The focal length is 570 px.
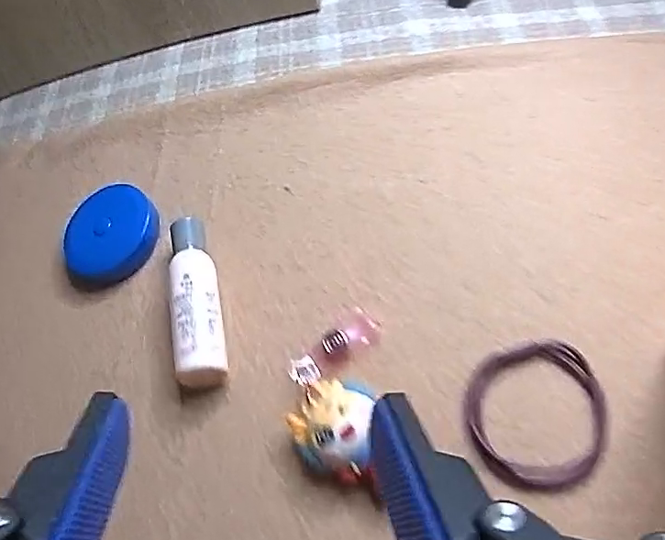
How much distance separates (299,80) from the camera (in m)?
0.27

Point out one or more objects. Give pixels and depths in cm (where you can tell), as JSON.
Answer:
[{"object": "dark elastic ring", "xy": [534, 424]}, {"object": "small pale bottle", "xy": [194, 322], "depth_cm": 21.0}, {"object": "blue round lid", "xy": [111, 247], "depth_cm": 24.4}, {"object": "pink charm", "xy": [360, 331], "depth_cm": 21.2}]

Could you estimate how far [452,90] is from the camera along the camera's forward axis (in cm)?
25.2

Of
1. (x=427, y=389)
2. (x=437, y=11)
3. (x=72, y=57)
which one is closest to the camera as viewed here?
(x=427, y=389)

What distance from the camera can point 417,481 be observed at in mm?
90

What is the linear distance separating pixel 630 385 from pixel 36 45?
384 millimetres

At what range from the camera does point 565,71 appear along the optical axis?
0.24 meters

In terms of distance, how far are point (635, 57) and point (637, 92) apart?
0.02 m

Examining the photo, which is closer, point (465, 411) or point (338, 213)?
point (465, 411)

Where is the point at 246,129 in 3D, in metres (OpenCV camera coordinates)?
(-0.041, -0.069, 0.270)

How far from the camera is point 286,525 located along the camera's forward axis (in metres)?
0.19

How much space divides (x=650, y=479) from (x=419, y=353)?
0.10 metres

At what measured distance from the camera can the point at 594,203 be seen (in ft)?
0.69

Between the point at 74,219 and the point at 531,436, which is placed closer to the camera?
the point at 531,436

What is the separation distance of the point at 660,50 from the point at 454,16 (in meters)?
0.11

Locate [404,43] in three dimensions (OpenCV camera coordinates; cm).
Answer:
(4.0, -11.6, 27.6)

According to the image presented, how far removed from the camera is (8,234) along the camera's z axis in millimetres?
283

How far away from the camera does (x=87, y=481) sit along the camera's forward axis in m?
0.09
